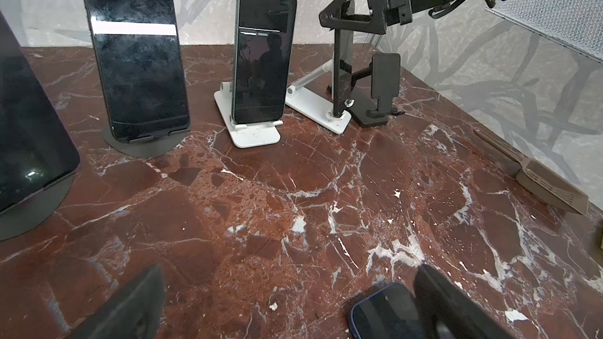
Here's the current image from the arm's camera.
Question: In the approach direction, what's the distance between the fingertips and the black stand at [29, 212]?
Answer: The forward offset of the black stand at [29, 212] from the gripper's fingertips along the tool axis is 97 mm.

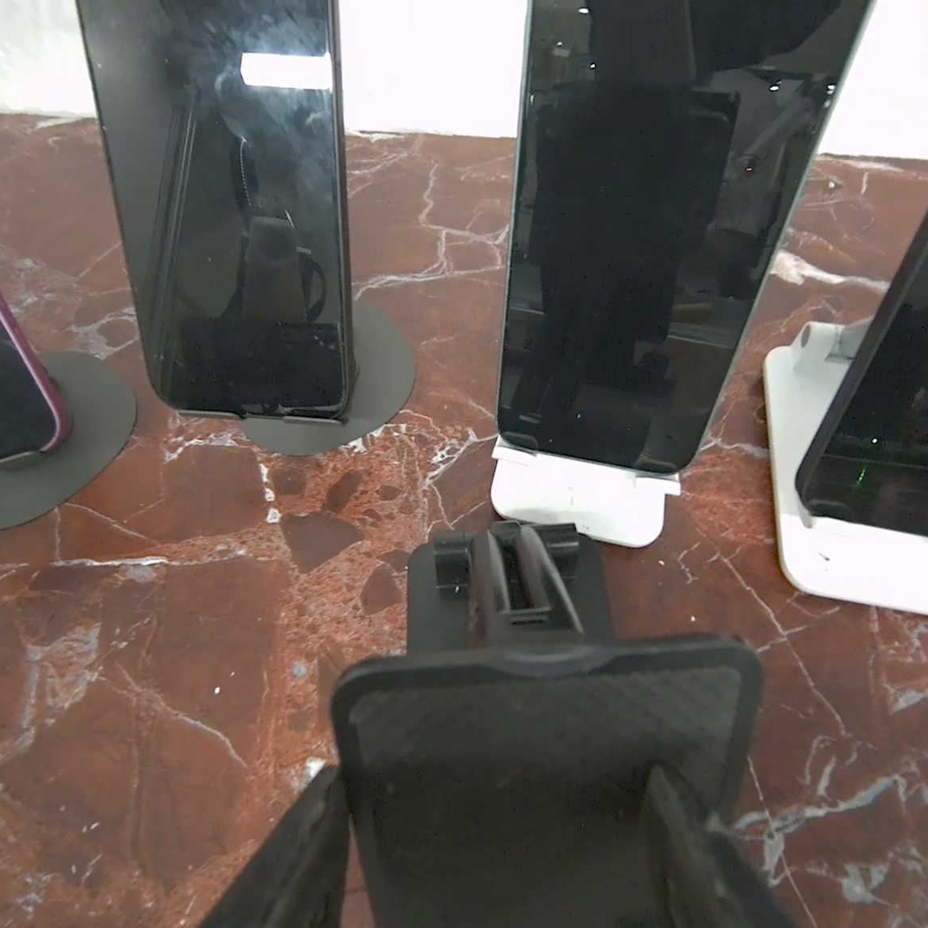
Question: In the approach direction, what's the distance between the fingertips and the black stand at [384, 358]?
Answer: The forward offset of the black stand at [384, 358] from the gripper's fingertips along the tool axis is 188 mm.

